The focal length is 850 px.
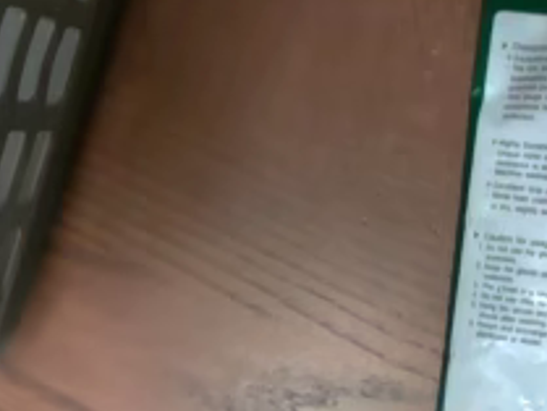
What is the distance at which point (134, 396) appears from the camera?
0.337m

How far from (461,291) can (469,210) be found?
29mm

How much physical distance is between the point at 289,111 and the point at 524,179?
8.9 centimetres

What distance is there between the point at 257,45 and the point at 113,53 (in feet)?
0.186

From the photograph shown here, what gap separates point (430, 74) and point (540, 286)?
0.085 m

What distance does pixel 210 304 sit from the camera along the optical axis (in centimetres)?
32.9

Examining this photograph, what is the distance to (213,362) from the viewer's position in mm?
329

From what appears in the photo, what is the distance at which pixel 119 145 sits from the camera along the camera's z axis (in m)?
0.335

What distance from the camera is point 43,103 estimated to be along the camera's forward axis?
0.293 meters

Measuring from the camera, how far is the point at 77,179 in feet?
1.113

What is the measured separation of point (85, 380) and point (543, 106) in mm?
204

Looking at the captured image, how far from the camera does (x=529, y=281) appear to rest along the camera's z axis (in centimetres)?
29.1

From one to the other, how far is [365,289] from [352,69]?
81 millimetres

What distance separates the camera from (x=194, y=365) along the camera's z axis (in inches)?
13.04

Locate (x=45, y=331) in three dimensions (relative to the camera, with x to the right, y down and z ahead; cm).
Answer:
(-9.1, 5.1, 34.4)

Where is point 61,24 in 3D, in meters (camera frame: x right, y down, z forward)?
(-0.068, -0.058, 0.285)

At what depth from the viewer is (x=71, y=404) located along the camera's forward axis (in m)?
0.343

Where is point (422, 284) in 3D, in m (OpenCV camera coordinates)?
(0.055, 0.029, 0.311)
